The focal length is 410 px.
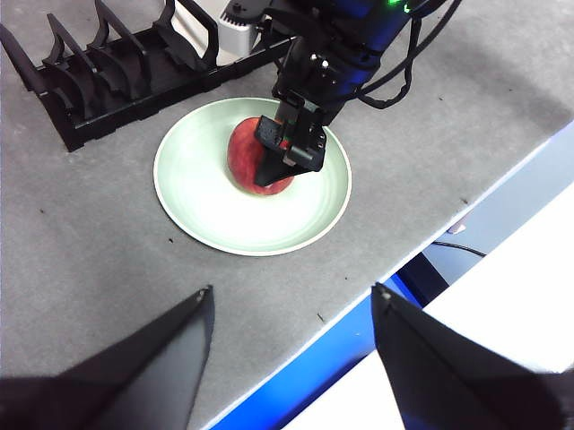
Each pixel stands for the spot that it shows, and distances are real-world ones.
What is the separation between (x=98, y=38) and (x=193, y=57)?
11.0cm

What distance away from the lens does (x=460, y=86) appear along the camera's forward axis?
55.2 cm

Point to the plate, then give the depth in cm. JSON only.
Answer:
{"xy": [224, 224], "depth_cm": 40.0}

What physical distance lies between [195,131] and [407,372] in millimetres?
390

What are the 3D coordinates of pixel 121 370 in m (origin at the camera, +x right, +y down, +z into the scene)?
(-0.034, 0.030, 0.080)

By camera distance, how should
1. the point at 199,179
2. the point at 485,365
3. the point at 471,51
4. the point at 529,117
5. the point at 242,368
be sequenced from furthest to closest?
the point at 471,51
the point at 529,117
the point at 199,179
the point at 242,368
the point at 485,365

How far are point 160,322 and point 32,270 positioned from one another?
32.7cm

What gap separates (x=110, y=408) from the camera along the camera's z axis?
0.070 meters

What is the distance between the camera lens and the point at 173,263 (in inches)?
14.93

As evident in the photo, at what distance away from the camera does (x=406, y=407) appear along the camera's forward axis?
0.104 m

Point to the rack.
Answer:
[108,81]

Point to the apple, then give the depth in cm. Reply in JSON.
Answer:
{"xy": [247, 157], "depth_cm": 37.6}

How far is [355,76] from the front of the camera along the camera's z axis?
314 millimetres

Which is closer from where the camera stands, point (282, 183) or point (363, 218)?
point (282, 183)

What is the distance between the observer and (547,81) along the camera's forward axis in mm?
577

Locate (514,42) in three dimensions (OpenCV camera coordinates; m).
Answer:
(0.331, -0.260, 0.614)

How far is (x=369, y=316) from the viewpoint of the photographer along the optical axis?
387 millimetres

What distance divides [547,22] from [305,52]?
1.826 ft

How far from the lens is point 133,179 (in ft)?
1.383

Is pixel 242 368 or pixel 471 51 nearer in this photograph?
pixel 242 368
